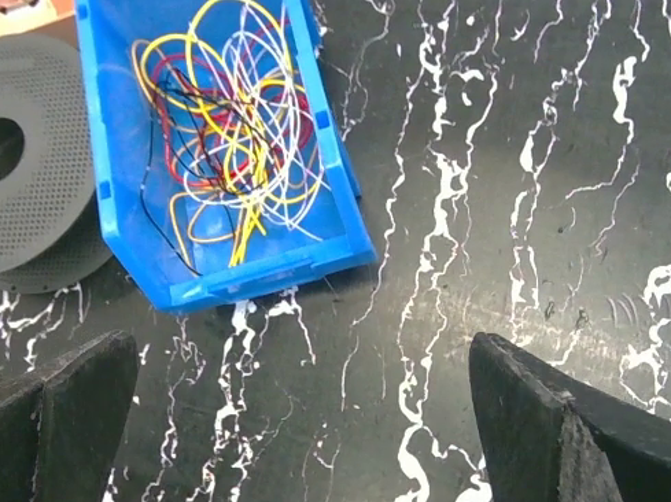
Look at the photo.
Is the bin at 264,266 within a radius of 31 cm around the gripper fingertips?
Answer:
Yes.
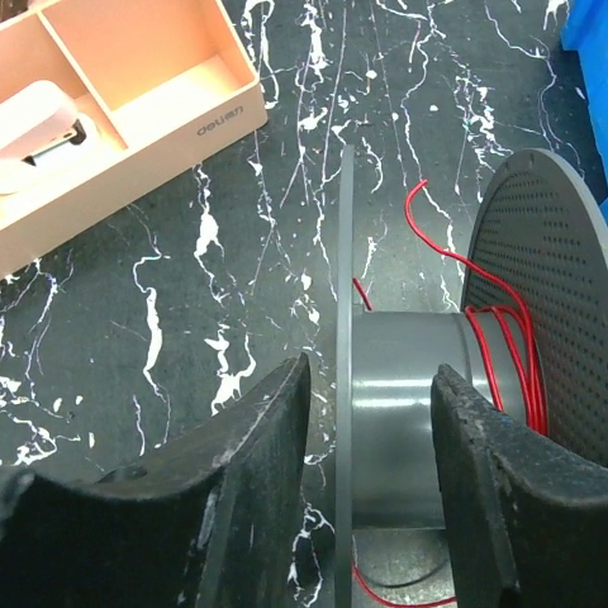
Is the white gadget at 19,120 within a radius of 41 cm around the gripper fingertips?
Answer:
Yes.
